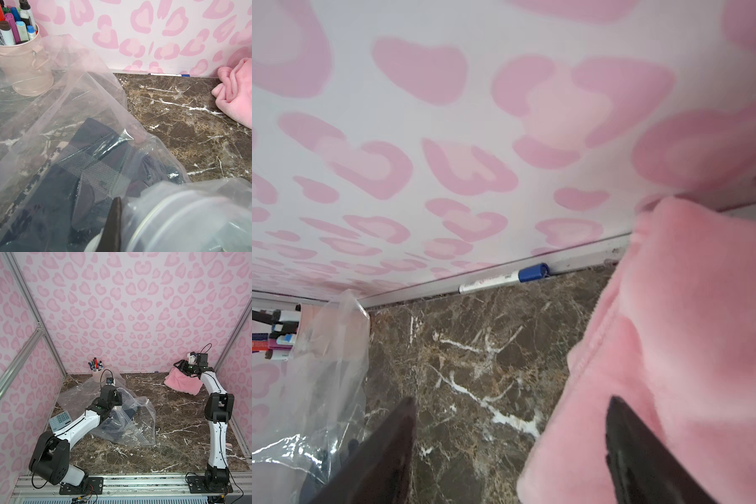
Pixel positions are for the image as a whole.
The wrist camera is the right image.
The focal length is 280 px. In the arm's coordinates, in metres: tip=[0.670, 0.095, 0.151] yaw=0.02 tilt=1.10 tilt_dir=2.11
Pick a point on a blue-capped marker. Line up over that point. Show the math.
Blue-capped marker: at (504, 279)
Where the gripper would land: (655, 403)
Offset right in the image ≈ -0.141 m
Offset up in the image ≈ 0.113 m
Image right, in the arm's axes = (cos(yaw), sin(yaw)) = (cos(0.02), sin(0.02)) = (1.000, 0.020)
Image up, in the arm's axes = (-sin(yaw), cos(yaw)) = (-0.020, 1.000)
Move = offset right * image right + offset up * image up = -0.141 * (1.000, 0.020) + 0.113 * (-0.020, 1.000) = (-0.143, 0.110) m
Goal = tip + move = (0.670, 0.095) + (-0.143, 0.110) = (0.527, 0.205) m
Distance to move = sqrt((-0.143)^2 + 0.110^2) = 0.180 m
Already lined up (within 0.02 m)? 0.180 >= 0.02, so no
